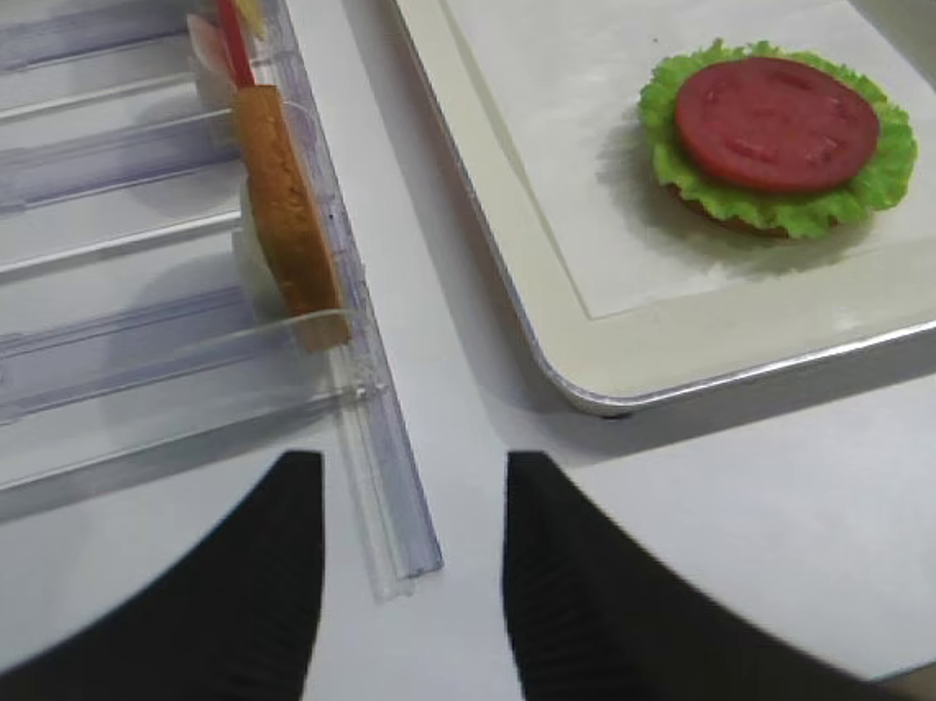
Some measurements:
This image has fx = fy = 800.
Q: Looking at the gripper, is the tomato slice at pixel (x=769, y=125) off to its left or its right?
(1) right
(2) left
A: (1)
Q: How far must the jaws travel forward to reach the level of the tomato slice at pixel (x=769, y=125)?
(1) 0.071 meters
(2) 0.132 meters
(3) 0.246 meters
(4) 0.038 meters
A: (3)
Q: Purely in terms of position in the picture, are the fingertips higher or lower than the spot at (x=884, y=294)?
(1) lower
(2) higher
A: (1)
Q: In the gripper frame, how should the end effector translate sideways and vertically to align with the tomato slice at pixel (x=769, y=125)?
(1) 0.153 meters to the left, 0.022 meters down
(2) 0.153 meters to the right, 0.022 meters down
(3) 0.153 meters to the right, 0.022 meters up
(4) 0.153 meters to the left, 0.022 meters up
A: (3)
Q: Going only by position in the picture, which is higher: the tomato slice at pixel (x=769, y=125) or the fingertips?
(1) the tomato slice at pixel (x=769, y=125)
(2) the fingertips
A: (1)
